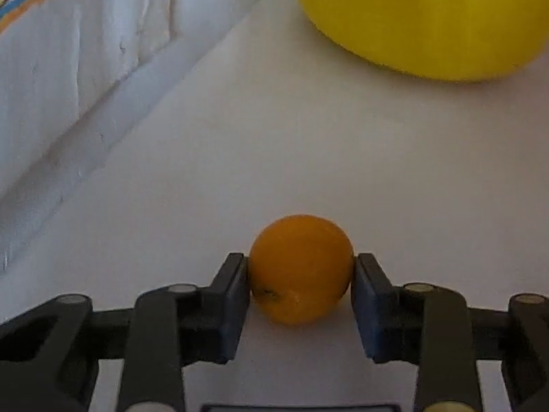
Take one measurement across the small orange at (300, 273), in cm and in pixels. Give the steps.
Real size ≈ 3.3 cm
Opposite edges: (300, 214), (300, 323)
Apparent size = 323 − 214 = 109 px
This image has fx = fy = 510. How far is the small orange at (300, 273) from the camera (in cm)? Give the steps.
Depth = focal length × real size ÷ apparent size = 510 × 3.3 ÷ 109 = 15.4 cm
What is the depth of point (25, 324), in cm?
8.4
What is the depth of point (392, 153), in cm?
23.2
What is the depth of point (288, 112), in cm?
24.7
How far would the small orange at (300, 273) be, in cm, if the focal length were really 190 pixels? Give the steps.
Depth = focal length × real size ÷ apparent size = 190 × 3.3 ÷ 109 = 5.8 cm
